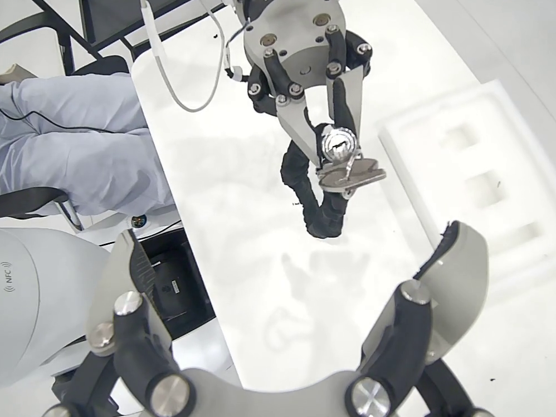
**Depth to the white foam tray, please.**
About 410 millimetres.

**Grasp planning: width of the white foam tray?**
About 219 millimetres.

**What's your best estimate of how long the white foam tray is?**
About 311 millimetres.

